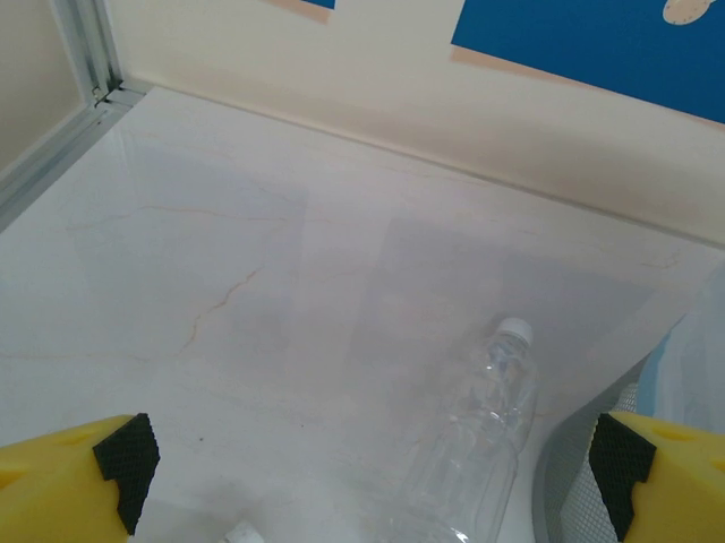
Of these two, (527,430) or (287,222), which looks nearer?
(527,430)

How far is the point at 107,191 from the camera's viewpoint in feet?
1.34

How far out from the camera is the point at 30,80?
45.7cm

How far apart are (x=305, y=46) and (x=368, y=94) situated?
8.5cm

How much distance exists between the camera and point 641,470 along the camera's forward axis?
78mm

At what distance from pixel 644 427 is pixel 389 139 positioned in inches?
19.77

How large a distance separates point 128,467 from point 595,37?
0.51 meters

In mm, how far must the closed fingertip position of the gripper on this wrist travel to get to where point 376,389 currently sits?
252

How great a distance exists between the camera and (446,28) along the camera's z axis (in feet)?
1.46

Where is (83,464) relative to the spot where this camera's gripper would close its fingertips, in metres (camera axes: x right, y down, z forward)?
(-0.048, -0.003, -0.021)

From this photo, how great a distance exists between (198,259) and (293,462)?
188 millimetres

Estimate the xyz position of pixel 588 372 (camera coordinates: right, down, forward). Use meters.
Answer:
(0.197, 0.089, 0.386)

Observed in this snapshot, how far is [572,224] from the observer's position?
512mm

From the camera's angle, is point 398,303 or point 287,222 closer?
point 398,303

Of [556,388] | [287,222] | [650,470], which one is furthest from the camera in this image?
[287,222]

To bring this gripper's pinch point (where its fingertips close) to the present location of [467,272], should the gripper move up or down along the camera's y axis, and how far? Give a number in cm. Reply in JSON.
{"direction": "up", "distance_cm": 3.4}

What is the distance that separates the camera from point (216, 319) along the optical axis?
13.72 inches

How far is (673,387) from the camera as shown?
197 mm

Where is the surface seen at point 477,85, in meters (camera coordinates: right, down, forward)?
(0.124, -0.201, 0.479)

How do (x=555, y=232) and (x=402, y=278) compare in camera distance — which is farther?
(x=555, y=232)

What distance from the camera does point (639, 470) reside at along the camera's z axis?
79 mm

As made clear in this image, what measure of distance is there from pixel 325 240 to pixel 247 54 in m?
0.25

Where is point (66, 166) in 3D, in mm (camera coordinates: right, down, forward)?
(-285, -100, 423)

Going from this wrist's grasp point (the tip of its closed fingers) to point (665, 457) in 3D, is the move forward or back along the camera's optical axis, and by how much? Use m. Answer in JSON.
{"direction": "back", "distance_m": 0.022}

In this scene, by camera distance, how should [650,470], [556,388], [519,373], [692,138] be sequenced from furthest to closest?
[692,138] → [556,388] → [519,373] → [650,470]

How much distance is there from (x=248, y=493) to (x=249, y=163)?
32.3 centimetres

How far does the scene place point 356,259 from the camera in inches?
16.37
